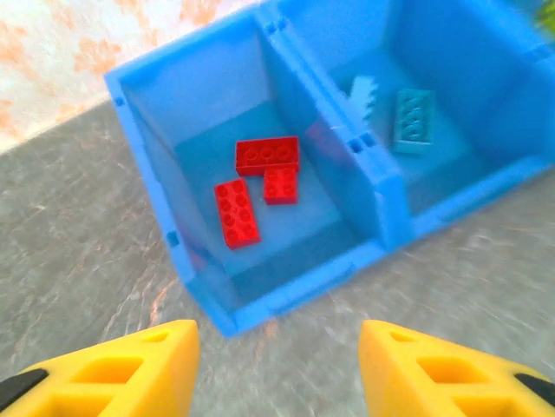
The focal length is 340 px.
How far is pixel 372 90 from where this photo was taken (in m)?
0.35

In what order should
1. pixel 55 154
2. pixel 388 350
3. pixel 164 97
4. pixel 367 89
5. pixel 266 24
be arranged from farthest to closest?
pixel 55 154 > pixel 367 89 > pixel 164 97 > pixel 266 24 > pixel 388 350

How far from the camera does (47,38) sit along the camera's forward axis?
0.37 meters

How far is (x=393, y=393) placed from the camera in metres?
0.07

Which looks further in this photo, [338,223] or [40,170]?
[40,170]

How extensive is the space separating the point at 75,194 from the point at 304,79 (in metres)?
0.29

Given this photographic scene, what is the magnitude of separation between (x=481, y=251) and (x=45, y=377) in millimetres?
340

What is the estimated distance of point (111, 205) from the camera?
0.38 metres

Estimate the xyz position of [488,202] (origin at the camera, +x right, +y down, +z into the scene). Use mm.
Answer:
(207, -6, 325)

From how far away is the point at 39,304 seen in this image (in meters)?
0.34

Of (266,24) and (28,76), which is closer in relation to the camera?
(266,24)

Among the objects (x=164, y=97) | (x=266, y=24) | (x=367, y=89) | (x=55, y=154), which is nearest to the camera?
(x=266, y=24)

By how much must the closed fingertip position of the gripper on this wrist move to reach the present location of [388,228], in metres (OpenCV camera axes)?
(0.083, -0.021, 0.157)

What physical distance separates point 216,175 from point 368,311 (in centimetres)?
20.4

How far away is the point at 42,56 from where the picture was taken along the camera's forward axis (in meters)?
0.38

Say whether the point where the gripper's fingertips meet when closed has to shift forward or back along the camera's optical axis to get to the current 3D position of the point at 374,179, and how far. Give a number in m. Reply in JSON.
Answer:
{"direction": "forward", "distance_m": 0.133}

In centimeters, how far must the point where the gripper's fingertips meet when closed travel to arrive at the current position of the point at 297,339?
22.3

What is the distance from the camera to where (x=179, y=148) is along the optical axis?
38.7 centimetres

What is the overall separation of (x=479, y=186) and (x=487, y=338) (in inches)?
5.02

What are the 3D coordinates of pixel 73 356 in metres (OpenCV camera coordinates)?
(-0.041, 0.030, 0.069)

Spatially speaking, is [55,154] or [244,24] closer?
[244,24]

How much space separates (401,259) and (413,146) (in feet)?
0.37

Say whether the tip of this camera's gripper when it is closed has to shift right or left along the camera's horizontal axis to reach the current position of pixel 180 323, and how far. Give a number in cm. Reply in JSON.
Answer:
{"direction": "left", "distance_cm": 2.5}

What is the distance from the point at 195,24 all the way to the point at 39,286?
14.20 inches

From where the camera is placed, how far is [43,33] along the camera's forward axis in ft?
1.19

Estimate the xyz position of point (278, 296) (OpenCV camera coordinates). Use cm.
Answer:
(0.4, 6.7, 26.1)

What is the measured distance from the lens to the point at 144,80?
30.3 centimetres
